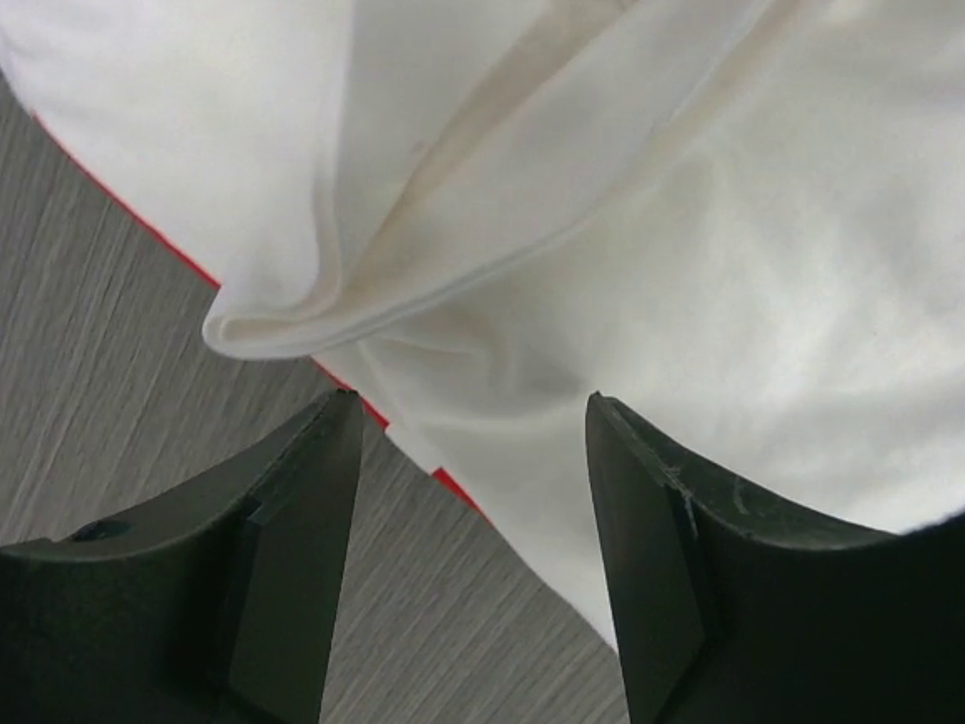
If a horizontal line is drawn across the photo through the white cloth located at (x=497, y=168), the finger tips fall below it.
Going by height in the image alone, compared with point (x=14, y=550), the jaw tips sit higher.
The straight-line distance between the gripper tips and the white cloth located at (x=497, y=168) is 6 centimeters.
